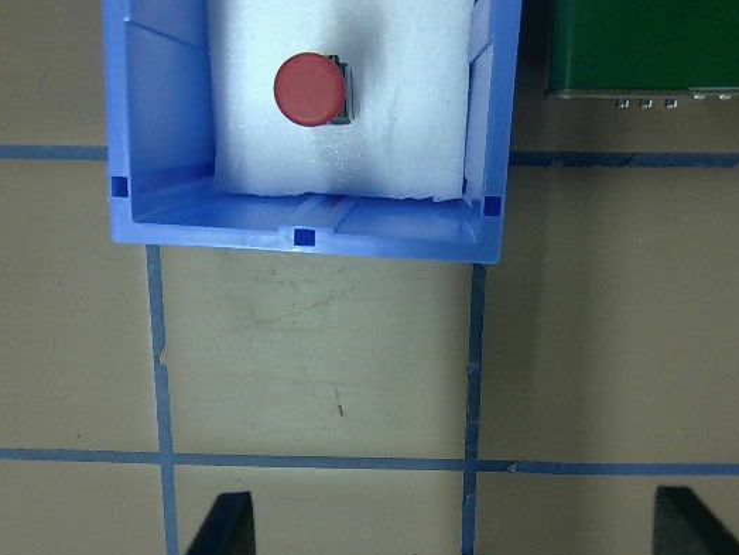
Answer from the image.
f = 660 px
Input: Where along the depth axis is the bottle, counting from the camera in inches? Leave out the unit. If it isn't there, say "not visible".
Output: not visible
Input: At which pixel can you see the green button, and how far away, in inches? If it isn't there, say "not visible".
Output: not visible
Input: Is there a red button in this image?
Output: yes
